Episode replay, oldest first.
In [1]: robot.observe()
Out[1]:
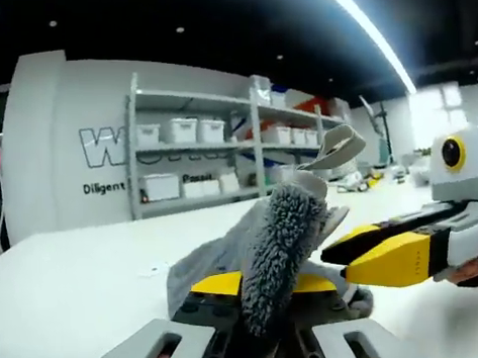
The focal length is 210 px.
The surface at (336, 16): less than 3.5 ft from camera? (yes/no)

No

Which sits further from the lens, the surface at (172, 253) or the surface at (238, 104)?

surface at (238, 104)

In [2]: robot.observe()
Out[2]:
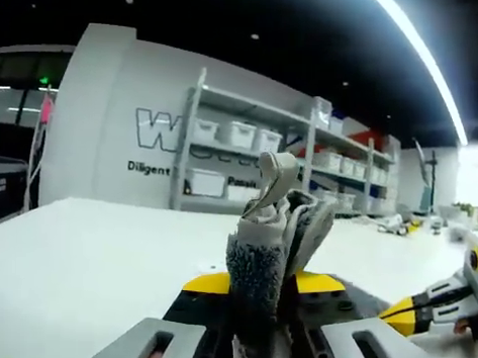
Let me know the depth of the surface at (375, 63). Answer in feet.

7.3

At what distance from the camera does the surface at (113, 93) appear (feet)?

7.0

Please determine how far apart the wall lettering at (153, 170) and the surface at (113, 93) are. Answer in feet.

3.6

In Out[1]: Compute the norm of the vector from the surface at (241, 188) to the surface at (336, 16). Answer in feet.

9.2

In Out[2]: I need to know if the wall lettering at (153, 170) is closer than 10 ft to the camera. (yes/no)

Yes

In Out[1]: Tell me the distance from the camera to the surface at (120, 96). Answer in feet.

7.5

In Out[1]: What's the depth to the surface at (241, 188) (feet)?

9.9

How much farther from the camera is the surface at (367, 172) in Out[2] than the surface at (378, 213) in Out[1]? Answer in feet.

8.9

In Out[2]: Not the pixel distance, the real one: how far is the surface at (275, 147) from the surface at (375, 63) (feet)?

6.4

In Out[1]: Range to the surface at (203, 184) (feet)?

8.3

